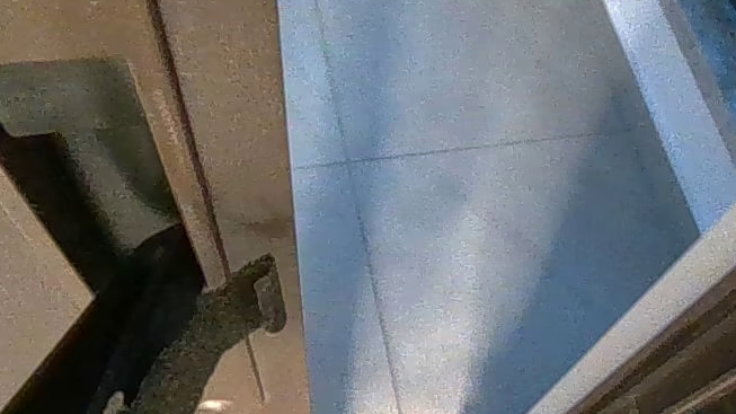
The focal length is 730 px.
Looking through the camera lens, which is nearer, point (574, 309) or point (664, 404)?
point (664, 404)

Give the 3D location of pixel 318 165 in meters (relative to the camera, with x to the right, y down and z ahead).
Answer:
(-0.089, -0.077, 1.396)

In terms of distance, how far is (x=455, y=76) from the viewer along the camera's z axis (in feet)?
4.955

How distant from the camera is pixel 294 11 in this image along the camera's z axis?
155.4 cm

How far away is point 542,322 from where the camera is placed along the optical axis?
1.283m

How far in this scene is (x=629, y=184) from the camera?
1.422 meters

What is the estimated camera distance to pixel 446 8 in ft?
5.221

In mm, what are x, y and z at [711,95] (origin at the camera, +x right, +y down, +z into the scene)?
(591, -193, 1196)

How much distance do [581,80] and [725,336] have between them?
1.266m

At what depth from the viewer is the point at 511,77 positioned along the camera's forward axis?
151.9cm

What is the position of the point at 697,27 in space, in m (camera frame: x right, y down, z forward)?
(0.576, -0.314, 1.226)

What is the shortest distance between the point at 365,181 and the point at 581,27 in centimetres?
62.5

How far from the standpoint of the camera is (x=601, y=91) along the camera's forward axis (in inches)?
59.65

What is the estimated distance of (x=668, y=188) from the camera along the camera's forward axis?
1422 mm

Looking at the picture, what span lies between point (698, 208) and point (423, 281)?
0.544 m

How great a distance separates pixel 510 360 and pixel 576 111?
0.562m

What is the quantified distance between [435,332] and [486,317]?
0.321ft

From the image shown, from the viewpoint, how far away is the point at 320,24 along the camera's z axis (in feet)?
5.082

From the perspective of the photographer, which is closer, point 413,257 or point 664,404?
point 664,404

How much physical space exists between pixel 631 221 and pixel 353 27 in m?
0.699
